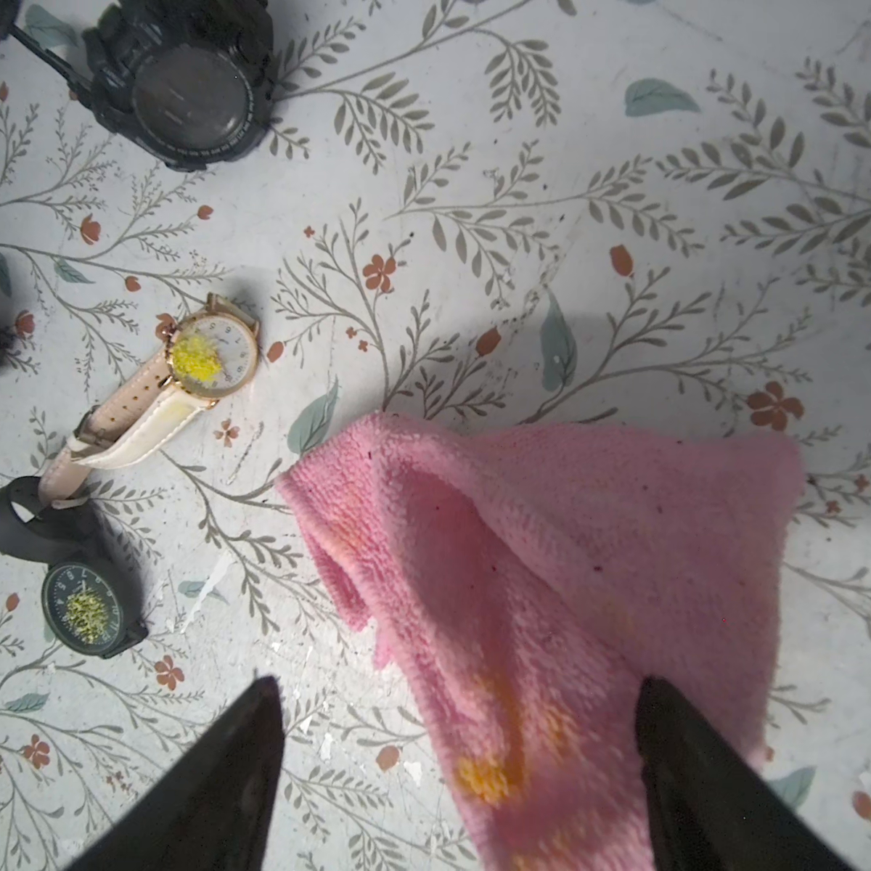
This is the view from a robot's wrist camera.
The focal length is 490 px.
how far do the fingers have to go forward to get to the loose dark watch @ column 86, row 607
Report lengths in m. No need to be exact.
Approximately 0.09m.
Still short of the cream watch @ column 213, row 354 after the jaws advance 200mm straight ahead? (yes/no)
no
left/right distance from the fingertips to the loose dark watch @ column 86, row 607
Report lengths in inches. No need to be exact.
For the loose dark watch @ column 86, row 607: 6in left.
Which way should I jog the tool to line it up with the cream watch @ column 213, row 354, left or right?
Hmm, left.
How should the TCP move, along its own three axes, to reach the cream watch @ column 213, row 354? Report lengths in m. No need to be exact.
It's 0.09m left, 0.03m up and 0.11m forward in the gripper's frame.
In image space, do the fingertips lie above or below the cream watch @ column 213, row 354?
The fingertips appear below the cream watch @ column 213, row 354 in the frame.
